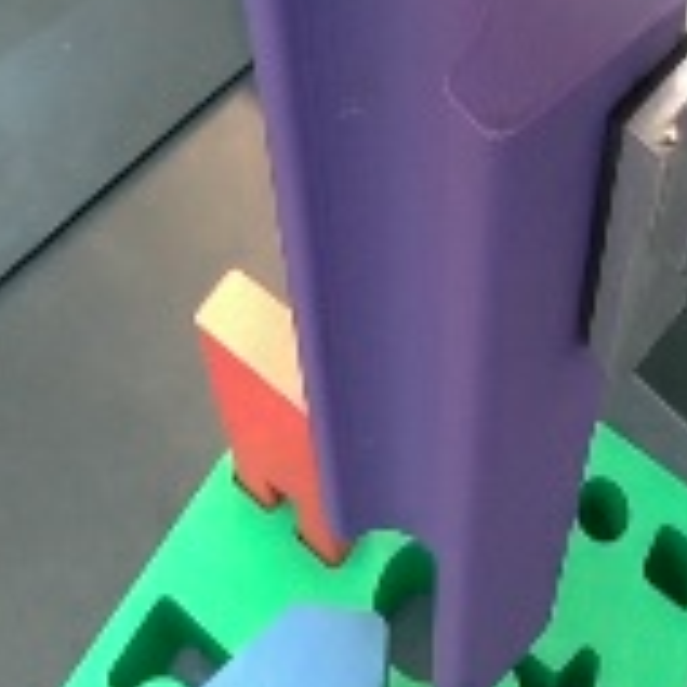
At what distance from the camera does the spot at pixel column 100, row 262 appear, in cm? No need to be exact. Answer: Approximately 55 centimetres.
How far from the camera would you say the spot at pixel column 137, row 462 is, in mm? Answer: Close to 486 millimetres.
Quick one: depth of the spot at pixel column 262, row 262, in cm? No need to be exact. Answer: Its depth is about 54 centimetres.
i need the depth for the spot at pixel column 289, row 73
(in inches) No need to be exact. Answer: It's roughly 5 inches from the lens.
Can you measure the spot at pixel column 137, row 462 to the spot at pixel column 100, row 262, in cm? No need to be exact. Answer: 11 centimetres or so.
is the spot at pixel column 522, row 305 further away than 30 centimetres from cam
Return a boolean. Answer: false
